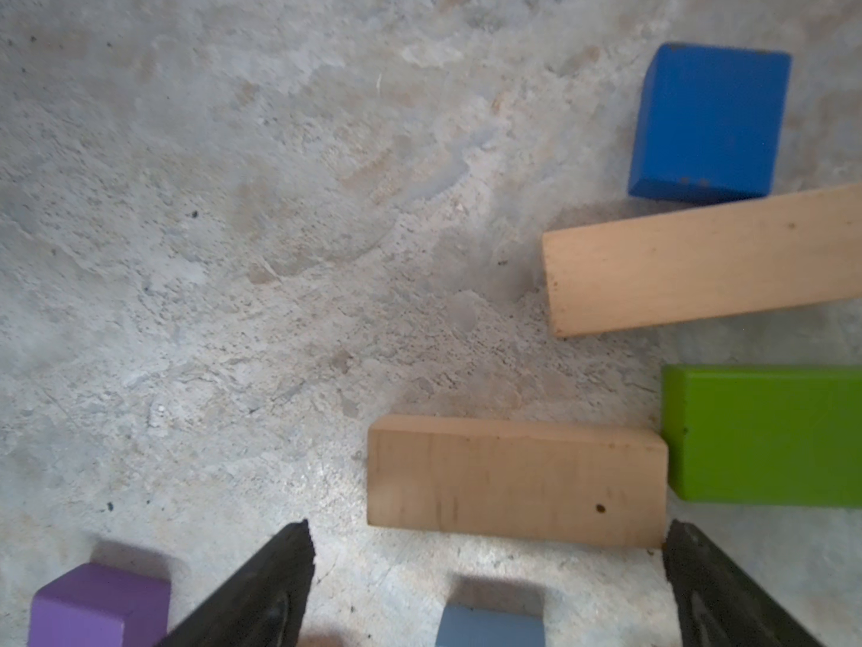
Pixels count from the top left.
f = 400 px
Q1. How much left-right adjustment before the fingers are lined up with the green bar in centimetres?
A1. right 7.9 cm

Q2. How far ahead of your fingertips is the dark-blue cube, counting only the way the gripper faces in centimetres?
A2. ~4.2 cm

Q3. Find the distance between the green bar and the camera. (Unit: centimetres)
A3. ~9.5 cm

